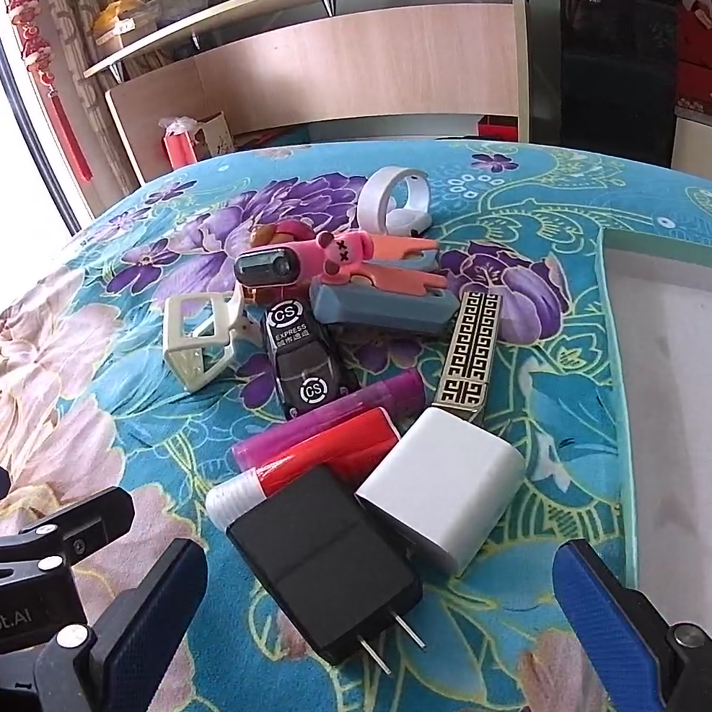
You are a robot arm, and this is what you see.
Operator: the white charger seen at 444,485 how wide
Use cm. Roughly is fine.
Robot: roughly 4 cm
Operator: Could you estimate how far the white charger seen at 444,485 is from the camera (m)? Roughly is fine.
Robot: roughly 0.14 m
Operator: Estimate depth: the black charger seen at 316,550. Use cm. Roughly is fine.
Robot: roughly 13 cm
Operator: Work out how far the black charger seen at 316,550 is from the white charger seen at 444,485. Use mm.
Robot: roughly 44 mm
